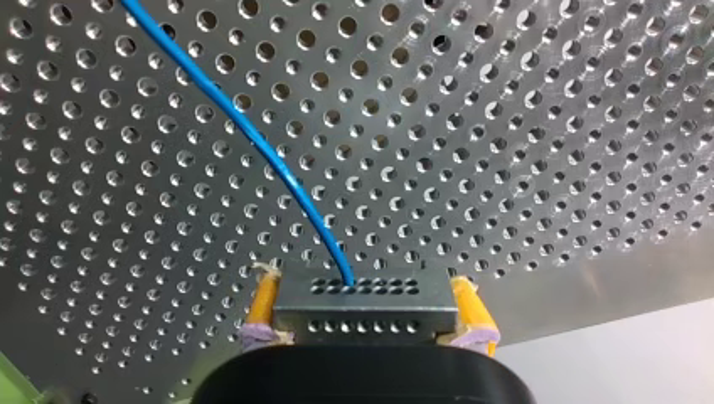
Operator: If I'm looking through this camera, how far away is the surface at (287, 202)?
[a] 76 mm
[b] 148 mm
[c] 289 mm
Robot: c
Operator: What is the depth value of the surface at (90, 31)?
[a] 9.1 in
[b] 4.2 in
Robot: a
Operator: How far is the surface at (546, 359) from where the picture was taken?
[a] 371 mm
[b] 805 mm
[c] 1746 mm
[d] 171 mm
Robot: a
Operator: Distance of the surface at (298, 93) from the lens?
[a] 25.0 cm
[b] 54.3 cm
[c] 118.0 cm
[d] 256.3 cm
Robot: a
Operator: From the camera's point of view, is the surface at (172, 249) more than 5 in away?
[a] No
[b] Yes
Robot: b
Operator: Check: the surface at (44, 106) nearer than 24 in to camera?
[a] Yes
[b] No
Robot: a
